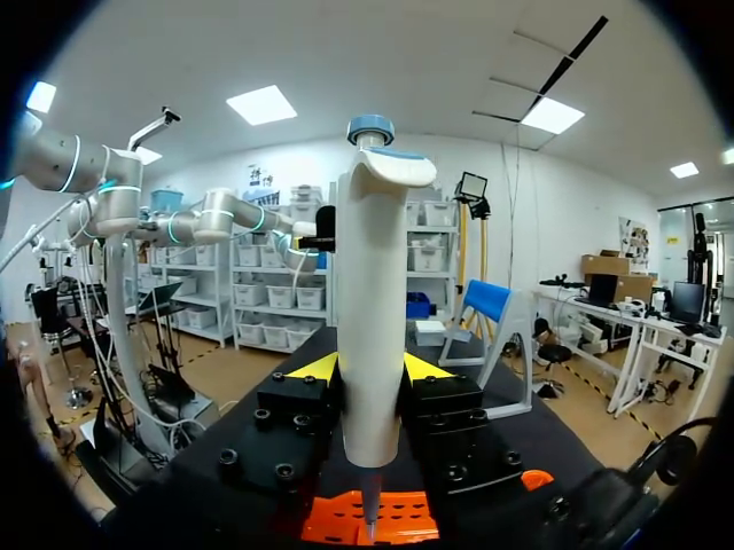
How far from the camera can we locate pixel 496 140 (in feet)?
8.18

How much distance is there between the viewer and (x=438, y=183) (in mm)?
2638

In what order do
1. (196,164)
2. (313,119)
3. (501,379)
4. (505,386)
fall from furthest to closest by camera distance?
(196,164) > (313,119) > (501,379) > (505,386)

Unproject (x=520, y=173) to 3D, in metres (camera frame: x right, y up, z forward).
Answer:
(1.922, 1.235, 2.541)

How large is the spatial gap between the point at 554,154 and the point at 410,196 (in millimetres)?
2322

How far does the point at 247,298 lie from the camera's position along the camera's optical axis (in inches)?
91.88

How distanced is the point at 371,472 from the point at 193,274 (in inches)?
148.96

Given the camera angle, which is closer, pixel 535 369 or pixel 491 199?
pixel 535 369

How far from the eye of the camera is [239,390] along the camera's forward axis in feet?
5.17

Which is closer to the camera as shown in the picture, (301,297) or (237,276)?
(301,297)

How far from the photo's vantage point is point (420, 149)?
2642 mm

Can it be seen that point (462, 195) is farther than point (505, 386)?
Yes

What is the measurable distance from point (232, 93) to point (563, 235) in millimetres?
4235

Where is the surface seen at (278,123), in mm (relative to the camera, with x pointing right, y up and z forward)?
(-1093, 1696, 2300)

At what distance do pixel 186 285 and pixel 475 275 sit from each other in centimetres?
374.5

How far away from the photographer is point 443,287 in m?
2.68

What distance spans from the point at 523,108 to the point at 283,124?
265.1cm

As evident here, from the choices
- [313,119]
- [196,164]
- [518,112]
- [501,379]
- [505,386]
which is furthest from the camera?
[196,164]

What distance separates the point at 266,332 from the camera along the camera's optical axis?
7.563ft

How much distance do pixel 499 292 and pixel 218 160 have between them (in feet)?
12.95

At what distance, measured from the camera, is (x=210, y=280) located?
2.90 meters

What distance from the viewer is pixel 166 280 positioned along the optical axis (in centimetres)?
249.7

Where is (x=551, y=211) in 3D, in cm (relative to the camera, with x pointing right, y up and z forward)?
(238.5, 76.3, 251.4)
